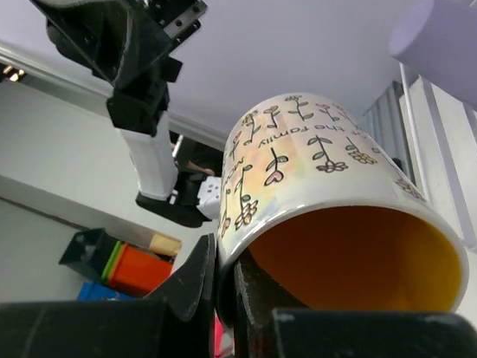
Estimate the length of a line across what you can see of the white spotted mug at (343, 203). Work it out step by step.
Real span ~ 7.2 cm
Edge pixels: (220, 211), (424, 198)
Span in pixels = sqrt((424 - 220)**2 + (211 - 198)**2) = 204 px
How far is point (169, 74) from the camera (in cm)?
43.4
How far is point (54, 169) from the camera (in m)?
2.29
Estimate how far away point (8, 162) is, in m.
2.22
